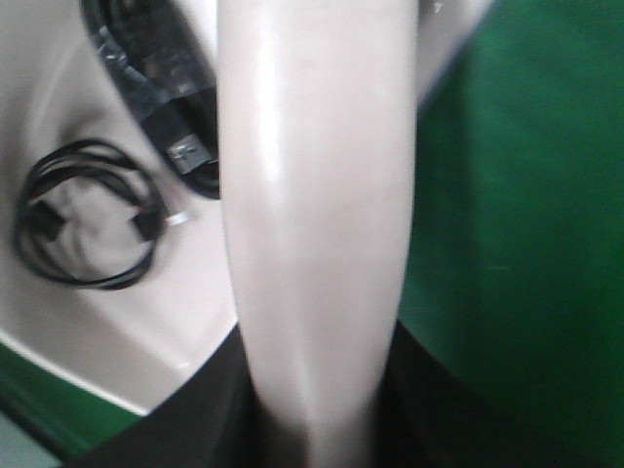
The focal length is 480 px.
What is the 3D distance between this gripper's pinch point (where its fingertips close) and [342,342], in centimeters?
3.5

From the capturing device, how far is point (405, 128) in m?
0.088

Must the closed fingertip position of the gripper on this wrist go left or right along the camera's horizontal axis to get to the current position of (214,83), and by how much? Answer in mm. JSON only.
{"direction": "left", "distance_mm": 41}

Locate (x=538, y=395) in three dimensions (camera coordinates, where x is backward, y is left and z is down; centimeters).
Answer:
(-23.1, -10.8, 8.4)

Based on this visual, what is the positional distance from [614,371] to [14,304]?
268 mm

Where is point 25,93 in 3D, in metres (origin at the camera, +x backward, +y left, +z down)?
(-0.208, 0.122, -0.054)

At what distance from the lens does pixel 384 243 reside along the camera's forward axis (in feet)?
0.288

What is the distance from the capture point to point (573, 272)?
220mm

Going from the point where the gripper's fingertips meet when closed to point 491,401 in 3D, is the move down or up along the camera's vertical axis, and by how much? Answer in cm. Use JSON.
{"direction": "down", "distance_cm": 5.8}

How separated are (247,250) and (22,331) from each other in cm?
16.0

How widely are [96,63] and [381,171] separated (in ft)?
0.607

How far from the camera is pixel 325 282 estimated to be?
0.086 m

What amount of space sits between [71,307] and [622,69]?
0.263 meters

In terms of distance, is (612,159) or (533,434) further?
(612,159)

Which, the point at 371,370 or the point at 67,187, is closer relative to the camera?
the point at 371,370

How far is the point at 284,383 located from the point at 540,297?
173 millimetres

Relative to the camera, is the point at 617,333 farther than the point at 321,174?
Yes

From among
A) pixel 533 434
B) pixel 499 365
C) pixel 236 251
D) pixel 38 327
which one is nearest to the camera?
pixel 533 434

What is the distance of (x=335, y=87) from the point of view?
8.2cm

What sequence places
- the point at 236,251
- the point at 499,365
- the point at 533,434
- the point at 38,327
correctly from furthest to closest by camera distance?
the point at 499,365 → the point at 38,327 → the point at 236,251 → the point at 533,434

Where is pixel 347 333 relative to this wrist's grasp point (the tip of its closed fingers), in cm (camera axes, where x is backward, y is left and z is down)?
(3.3, -0.6, -0.9)

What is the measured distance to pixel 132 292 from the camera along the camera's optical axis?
238mm

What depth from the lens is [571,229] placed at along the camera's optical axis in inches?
8.53

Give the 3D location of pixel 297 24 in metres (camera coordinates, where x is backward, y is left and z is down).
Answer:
(-0.082, 0.002, -0.033)

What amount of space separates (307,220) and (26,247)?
18.2cm

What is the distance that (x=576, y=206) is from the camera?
0.704 ft

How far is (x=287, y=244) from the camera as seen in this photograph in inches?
3.35
